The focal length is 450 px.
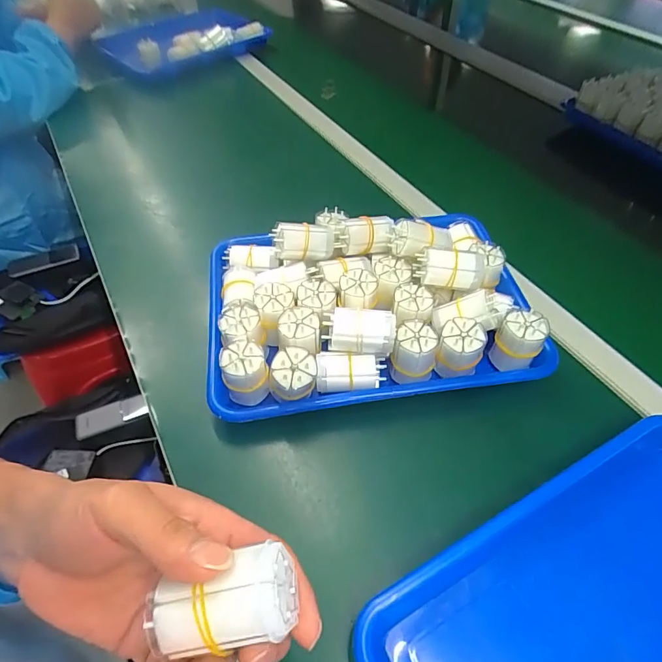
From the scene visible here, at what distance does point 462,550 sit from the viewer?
0.319 m

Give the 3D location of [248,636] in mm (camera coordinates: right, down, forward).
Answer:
(-34, 125, 183)

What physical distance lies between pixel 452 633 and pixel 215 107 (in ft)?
3.068

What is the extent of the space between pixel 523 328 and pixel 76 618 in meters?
0.380

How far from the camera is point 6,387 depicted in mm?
1354

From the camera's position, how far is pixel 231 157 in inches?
38.73

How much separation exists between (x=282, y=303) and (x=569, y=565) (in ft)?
1.028

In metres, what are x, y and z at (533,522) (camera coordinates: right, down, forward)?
(0.151, 0.143, 0.333)

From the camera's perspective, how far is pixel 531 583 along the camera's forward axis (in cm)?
32.1

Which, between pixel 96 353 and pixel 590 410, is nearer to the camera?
pixel 590 410

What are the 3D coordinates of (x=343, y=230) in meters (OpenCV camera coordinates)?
(0.014, -0.107, 0.475)

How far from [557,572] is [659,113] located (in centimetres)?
71.1

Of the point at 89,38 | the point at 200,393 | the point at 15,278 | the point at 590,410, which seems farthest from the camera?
the point at 200,393

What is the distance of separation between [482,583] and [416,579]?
5.1 cm

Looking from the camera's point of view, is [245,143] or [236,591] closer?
[236,591]

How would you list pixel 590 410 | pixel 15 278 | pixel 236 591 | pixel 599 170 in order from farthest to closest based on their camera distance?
pixel 15 278, pixel 599 170, pixel 590 410, pixel 236 591

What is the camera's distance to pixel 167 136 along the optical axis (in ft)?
3.263

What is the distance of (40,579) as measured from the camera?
22.2 cm

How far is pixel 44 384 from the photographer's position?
86.1cm

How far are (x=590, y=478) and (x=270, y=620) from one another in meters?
0.289

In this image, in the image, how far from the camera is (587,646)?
30.6 centimetres

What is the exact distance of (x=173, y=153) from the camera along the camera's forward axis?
105.0cm

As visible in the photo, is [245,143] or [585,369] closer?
[585,369]
